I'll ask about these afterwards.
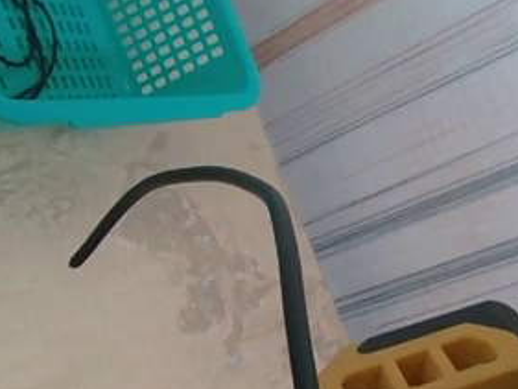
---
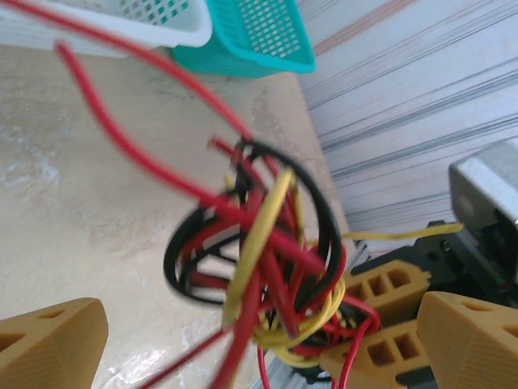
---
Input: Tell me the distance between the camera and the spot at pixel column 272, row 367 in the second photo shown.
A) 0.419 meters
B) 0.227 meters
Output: A) 0.419 meters
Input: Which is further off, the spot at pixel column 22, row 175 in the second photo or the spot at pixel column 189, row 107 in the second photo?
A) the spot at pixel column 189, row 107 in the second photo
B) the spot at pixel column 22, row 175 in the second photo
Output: A) the spot at pixel column 189, row 107 in the second photo
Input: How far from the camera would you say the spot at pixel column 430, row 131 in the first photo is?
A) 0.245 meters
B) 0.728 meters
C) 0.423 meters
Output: B) 0.728 meters
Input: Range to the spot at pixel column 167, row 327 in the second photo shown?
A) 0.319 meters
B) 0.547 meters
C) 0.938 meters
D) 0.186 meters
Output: A) 0.319 meters
